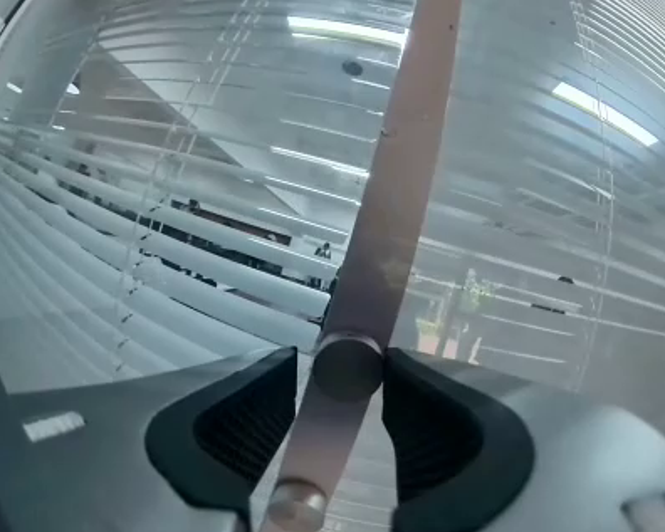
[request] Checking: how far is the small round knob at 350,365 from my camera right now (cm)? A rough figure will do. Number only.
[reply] 11
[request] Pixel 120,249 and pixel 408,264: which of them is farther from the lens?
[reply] pixel 120,249
